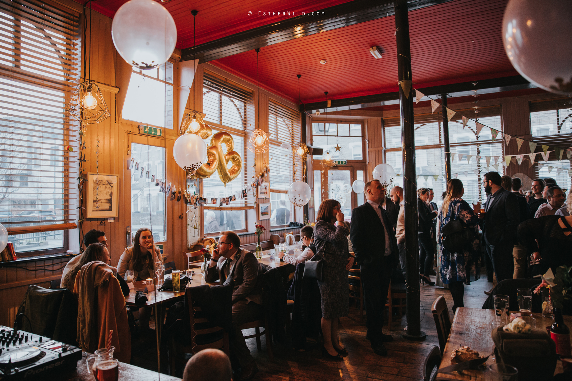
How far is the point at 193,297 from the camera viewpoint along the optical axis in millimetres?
2791

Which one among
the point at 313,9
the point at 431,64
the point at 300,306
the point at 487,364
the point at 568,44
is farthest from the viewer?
the point at 431,64

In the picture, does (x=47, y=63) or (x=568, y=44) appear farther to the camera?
(x=47, y=63)

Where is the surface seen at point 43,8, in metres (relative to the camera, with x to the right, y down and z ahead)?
(-2.88, -2.16, 4.07)

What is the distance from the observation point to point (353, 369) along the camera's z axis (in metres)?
3.20

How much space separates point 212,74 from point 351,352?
527cm

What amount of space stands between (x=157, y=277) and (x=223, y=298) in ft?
2.69

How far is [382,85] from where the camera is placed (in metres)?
8.24

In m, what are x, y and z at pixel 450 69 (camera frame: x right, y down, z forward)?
(3.51, -2.60, 7.32)

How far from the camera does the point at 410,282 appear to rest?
4.03m

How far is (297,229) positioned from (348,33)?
497 cm

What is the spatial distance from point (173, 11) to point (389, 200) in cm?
439

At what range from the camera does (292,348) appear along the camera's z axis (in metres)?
3.77

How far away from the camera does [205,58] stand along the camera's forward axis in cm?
588

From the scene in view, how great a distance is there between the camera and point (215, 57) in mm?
5844

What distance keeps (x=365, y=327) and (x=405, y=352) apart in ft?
2.67

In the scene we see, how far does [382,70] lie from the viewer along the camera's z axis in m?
7.30

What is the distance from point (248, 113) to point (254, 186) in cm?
167

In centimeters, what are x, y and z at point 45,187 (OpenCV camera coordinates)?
(-283, -4, 404)

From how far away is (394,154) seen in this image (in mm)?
10516

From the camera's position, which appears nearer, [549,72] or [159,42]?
[549,72]

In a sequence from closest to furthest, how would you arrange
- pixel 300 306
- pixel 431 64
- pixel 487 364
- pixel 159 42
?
1. pixel 487 364
2. pixel 159 42
3. pixel 300 306
4. pixel 431 64

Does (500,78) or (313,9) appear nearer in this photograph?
(313,9)
